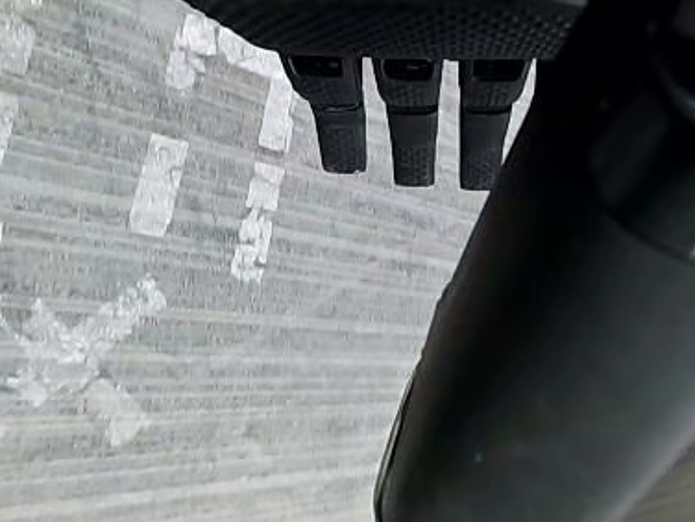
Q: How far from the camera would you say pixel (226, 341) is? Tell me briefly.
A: Approximately 27.7 inches.
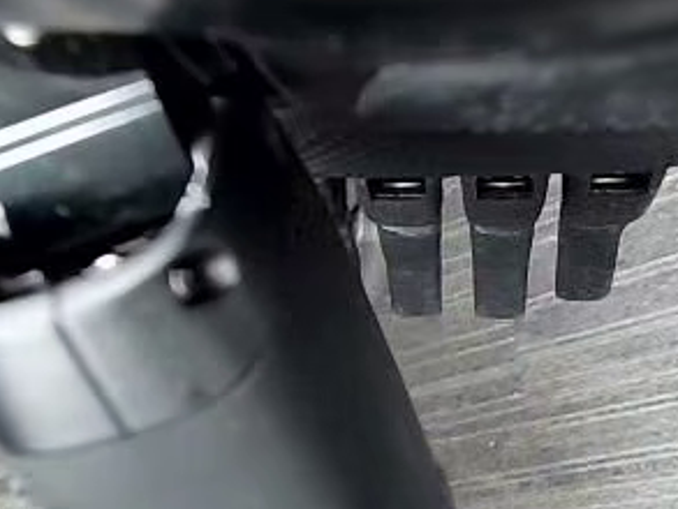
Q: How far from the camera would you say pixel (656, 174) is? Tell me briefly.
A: Approximately 4.5 inches.
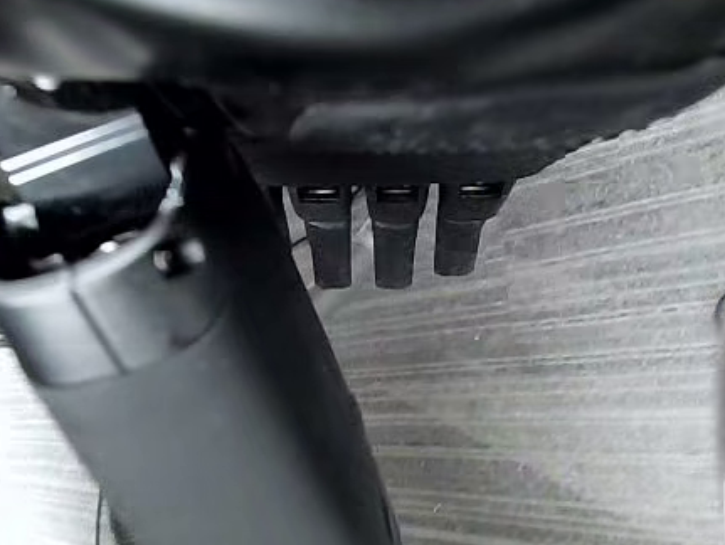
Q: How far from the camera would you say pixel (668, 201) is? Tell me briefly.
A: Approximately 21.4 inches.
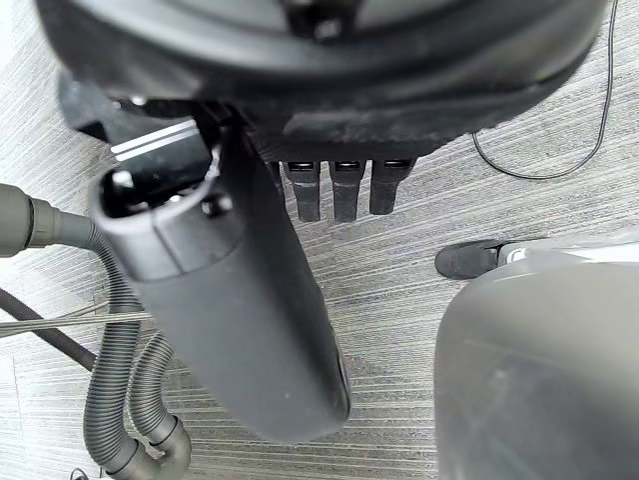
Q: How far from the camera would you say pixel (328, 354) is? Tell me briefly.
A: Approximately 3.2 inches.
